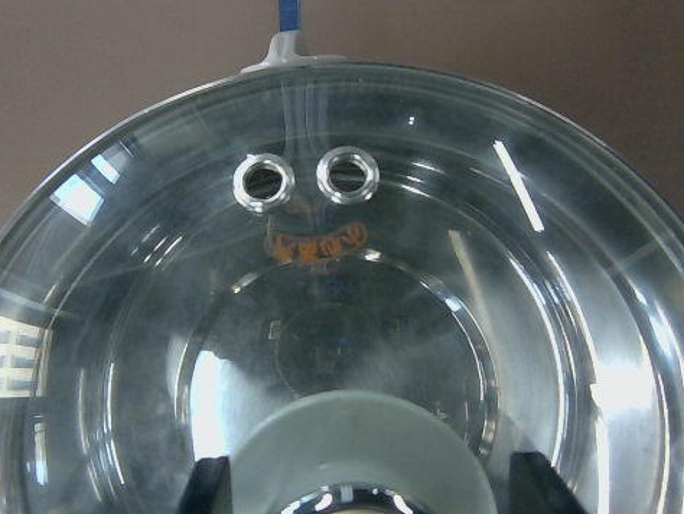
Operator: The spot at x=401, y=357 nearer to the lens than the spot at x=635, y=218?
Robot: No
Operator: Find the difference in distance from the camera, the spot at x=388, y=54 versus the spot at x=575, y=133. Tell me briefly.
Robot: Something like 13.0 cm.
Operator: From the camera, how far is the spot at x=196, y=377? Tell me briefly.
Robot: Approximately 27.9 cm.
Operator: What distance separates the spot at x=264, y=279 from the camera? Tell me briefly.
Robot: Depth: 27.6 cm.
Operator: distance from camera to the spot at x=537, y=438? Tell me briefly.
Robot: I'd say 26.3 cm.
